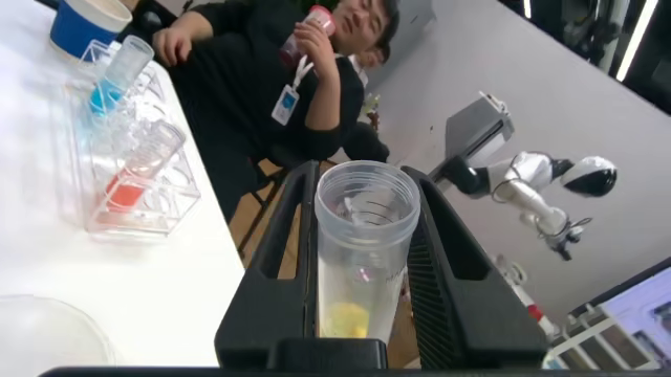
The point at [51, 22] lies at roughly 49.5 cm from the camera.
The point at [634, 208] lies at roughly 236.0 cm from the camera.
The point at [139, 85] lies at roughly 55.4 cm from the camera.
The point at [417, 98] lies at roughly 353.5 cm from the camera.
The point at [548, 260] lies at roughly 262.3 cm from the camera.
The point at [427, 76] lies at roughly 351.0 cm from the camera.
